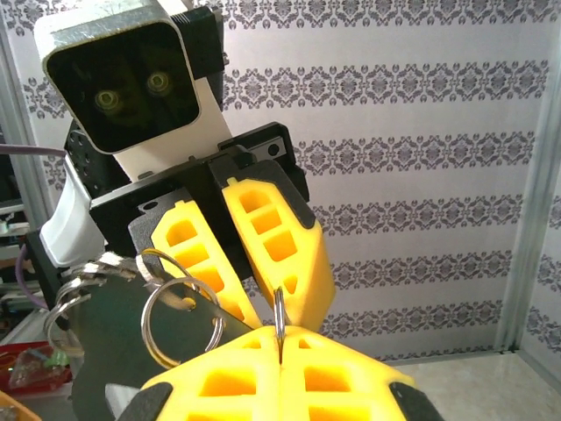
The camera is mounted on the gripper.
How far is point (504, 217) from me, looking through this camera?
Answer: 76.4 cm.
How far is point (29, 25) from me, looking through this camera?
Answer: 57.5 cm.
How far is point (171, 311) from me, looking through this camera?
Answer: 10.6 cm.
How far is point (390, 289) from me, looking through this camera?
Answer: 80.0 cm.
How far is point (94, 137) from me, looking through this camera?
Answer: 12.3 cm.
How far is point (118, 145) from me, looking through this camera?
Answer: 13.0 cm.
